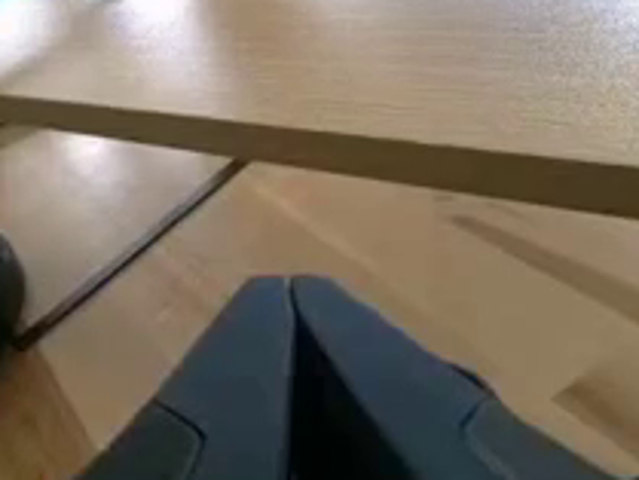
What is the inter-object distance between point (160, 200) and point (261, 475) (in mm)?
478

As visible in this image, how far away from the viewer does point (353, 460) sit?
0.079 metres

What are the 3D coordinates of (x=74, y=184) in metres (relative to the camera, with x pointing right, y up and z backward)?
(-0.147, 0.033, -0.584)

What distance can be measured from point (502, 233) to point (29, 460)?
208 mm

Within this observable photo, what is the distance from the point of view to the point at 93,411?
1.296 ft

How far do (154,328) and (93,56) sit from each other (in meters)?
0.158

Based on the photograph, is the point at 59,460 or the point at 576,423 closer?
the point at 576,423

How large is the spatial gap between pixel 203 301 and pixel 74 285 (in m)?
0.083

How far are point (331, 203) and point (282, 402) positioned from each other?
15.80 inches

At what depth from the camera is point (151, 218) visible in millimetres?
521

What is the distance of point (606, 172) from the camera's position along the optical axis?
161mm

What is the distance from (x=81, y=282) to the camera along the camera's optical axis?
48.3 cm

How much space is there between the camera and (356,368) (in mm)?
83

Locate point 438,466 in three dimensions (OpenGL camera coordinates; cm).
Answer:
(0.7, -1.5, -6.8)

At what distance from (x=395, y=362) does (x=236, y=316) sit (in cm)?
1.7

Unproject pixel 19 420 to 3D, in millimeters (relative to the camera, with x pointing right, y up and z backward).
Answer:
(-123, -74, -404)

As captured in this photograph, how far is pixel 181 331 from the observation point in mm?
426

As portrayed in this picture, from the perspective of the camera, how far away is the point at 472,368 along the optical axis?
0.359 m

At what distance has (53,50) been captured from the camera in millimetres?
330
